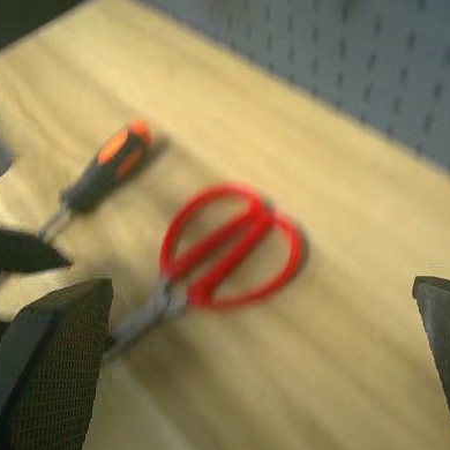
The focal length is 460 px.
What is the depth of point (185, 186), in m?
0.358
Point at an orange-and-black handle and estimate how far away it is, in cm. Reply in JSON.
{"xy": [124, 151], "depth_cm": 36.3}
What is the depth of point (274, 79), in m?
0.411
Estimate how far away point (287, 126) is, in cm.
37.7
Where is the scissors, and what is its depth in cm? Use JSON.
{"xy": [249, 226], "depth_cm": 32.3}
